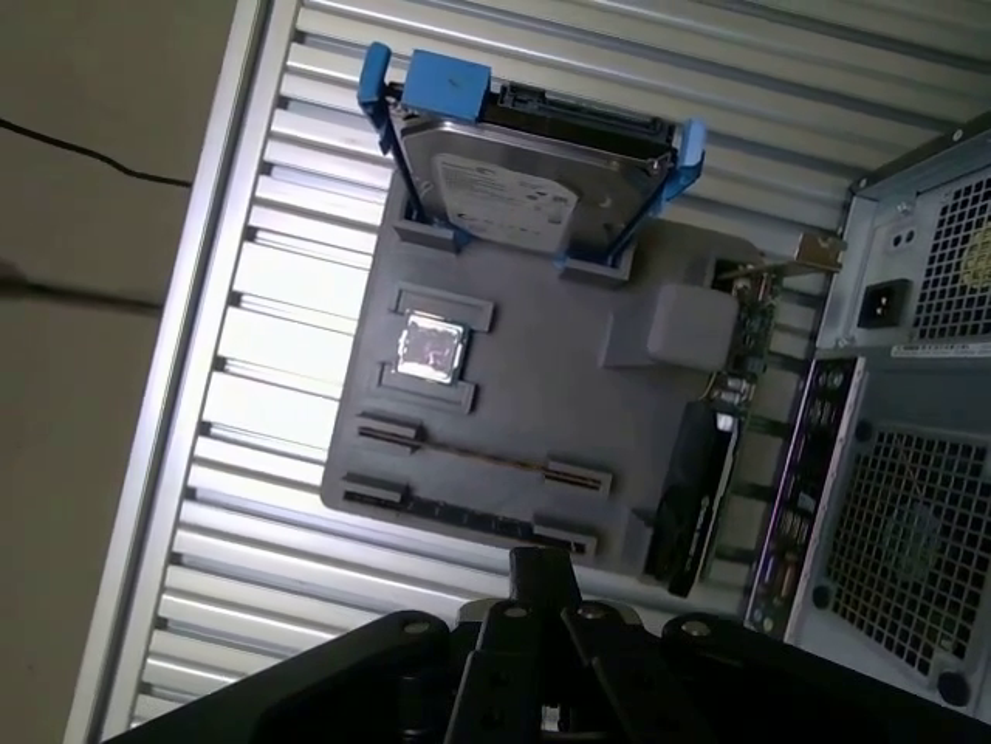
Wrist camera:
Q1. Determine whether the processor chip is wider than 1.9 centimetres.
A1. yes

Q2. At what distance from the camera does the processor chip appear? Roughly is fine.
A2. roughly 34 centimetres

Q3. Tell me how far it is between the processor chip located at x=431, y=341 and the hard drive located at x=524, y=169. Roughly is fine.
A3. roughly 13 centimetres

